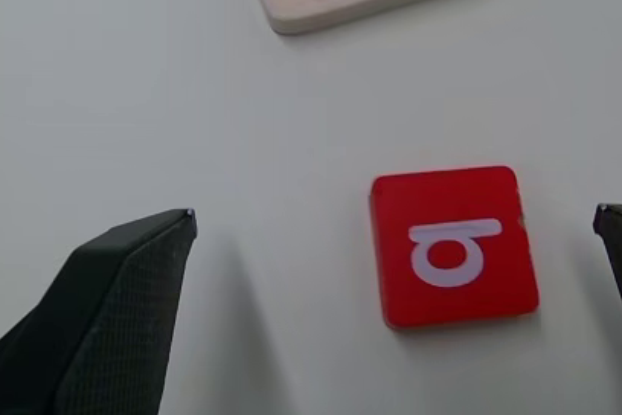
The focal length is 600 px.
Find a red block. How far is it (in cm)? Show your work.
Pixel: (448, 228)
Opposite edges: (445, 171), (462, 321)
Apparent span = sqrt((462 - 445)**2 + (321 - 171)**2) = 151 px
Physical span ~ 2.9 cm
Distance from the camera = focal length * physical span / apparent span = 600 * 2.9 / 151 = 11.5 cm
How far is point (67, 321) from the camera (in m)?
0.064
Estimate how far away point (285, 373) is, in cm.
12.1
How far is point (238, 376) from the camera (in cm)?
12.1
